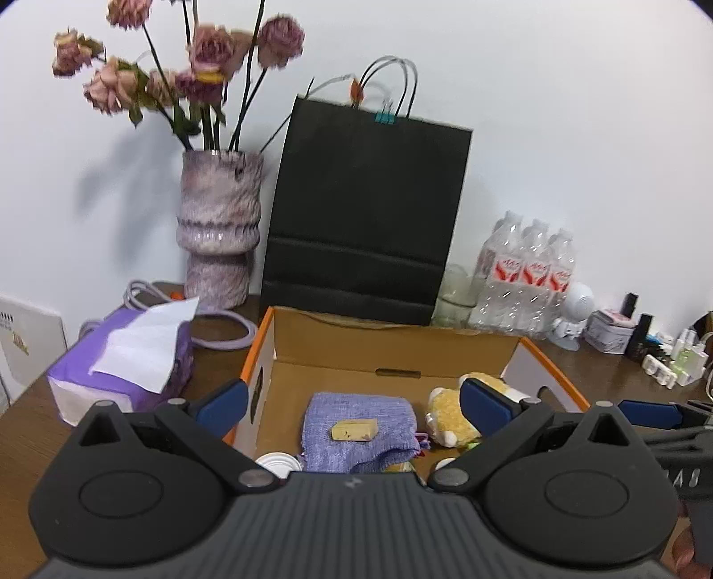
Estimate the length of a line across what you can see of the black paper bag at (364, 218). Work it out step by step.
Real span ≈ 24.6 cm
Endpoints: (273, 202), (451, 235)
Span in the image = √((451 - 273)² + (235 - 202)²) = 181 px
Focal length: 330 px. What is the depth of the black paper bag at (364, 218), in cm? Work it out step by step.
Distance = focal length · real span / span in the image = 330 · 24.6 / 181 = 44.9 cm
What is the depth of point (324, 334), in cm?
37.9
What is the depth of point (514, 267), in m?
0.530
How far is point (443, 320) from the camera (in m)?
0.563
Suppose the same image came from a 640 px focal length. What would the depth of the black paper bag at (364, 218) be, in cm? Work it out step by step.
Distance = focal length · real span / span in the image = 640 · 24.6 / 181 = 87.0 cm
